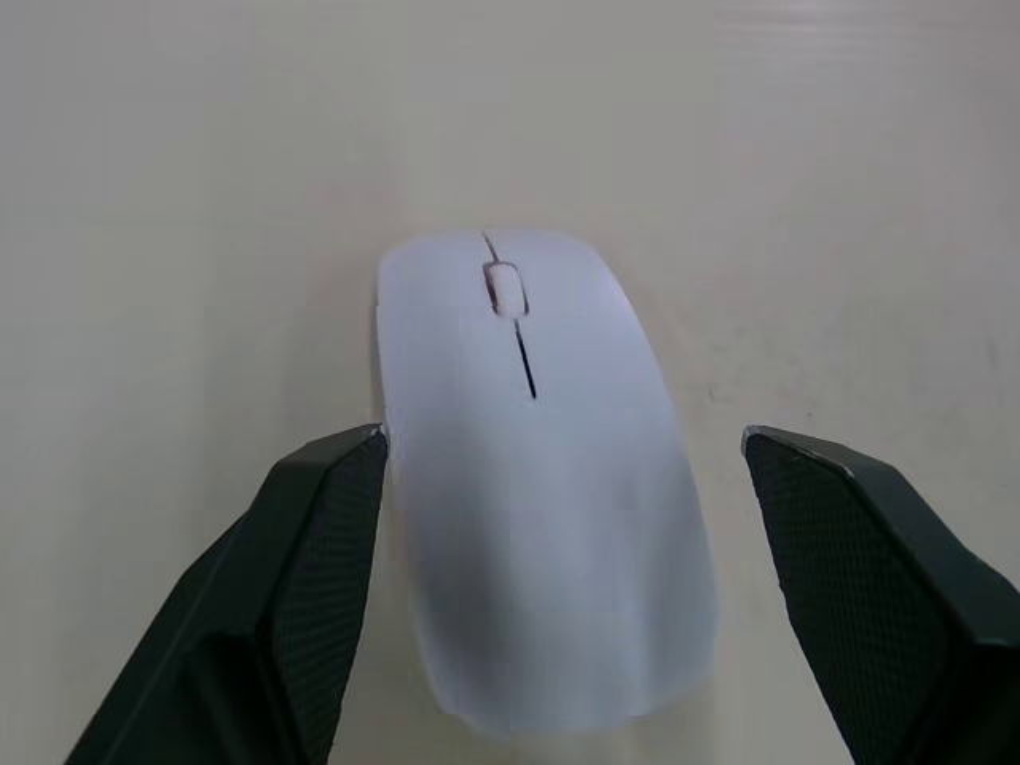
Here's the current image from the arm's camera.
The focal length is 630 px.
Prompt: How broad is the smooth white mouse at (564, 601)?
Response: Around 5.0 centimeters, I'd say.

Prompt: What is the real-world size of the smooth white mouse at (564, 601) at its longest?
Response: It's 9.5 centimeters long.

